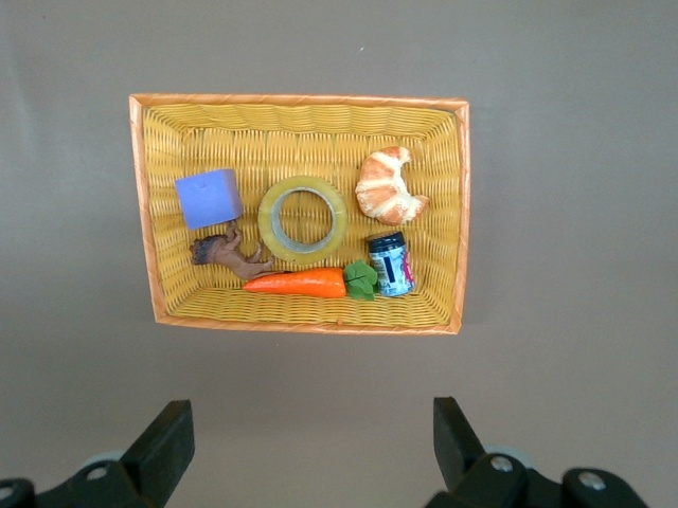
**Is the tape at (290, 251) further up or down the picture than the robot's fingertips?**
Up.

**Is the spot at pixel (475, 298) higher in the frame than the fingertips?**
Yes.

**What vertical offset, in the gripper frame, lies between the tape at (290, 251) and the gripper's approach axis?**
2.3 cm up.

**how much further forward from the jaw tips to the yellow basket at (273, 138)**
Approximately 39.0 cm.

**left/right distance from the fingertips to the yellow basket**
7.3 cm to the left.

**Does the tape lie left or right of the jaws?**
Left.

